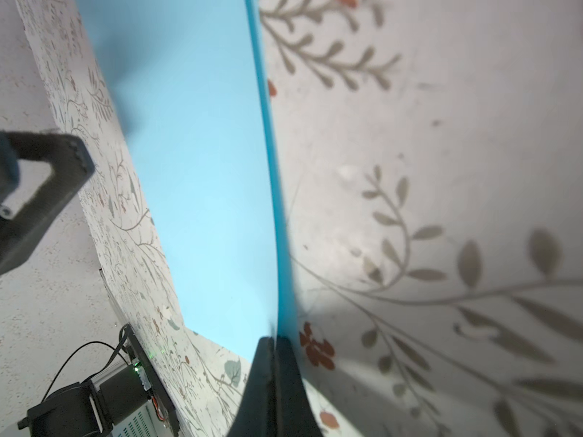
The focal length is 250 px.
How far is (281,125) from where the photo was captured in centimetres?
6.6

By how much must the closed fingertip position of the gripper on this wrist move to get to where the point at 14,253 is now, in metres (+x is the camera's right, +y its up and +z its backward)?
(-0.113, 0.034, -0.003)

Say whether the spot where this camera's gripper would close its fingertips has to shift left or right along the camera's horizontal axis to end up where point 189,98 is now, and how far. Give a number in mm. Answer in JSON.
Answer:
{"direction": "left", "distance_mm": 30}

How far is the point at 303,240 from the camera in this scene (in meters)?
0.074

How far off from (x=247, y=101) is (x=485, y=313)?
0.234 feet

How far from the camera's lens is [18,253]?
10.1 cm

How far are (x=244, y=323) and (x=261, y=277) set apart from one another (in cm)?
3.3

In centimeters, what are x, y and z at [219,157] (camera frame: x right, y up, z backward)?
(-2.6, 2.0, -8.5)

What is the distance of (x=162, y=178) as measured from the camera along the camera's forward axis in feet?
0.408

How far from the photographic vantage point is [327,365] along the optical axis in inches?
3.27

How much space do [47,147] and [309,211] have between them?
105 mm

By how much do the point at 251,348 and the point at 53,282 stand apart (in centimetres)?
65.3

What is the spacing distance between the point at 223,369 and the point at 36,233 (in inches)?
4.75

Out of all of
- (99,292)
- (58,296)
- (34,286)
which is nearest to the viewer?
(34,286)

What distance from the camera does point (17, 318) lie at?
1.579 feet

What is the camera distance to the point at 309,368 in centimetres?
9.1

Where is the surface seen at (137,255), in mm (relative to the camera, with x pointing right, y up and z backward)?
(-153, -34, -234)

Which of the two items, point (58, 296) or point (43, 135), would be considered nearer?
point (43, 135)

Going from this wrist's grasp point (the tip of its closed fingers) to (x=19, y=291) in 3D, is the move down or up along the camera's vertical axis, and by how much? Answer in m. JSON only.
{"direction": "down", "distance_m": 0.095}

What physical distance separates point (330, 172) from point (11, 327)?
29.99 inches

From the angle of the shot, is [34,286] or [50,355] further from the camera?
[50,355]

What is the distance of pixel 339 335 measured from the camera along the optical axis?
75 mm

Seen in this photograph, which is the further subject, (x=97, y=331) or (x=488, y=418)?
(x=97, y=331)

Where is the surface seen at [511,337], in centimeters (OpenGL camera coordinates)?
(3.8, -2.0, -4.6)

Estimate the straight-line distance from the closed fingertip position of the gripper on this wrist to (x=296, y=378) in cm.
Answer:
2.4

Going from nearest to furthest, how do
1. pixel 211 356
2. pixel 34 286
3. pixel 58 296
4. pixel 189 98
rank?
pixel 189 98, pixel 211 356, pixel 34 286, pixel 58 296

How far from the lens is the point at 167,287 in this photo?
0.629ft
